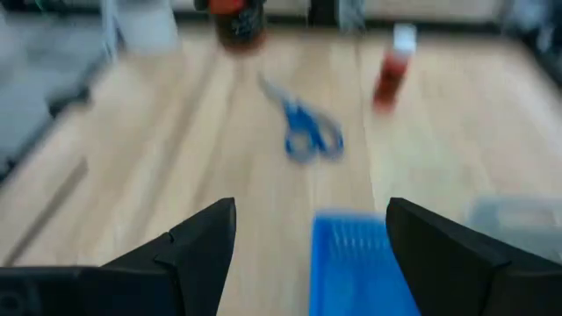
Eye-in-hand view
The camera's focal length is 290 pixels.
whether point (x=248, y=178) is farther from the viewer than point (x=58, y=20)
(yes/no)
no

Point (x=47, y=246) is how far from the camera (m)?
0.277 m

what is distance of point (x=250, y=280) to the camera
Report lengths in m.
0.257 m

Straight-line distance, point (x=483, y=92) to point (x=248, y=178) (m)?
0.382 m

From the viewpoint of this shot, is point (x=182, y=37) under 0.8 m away? (yes/no)
yes

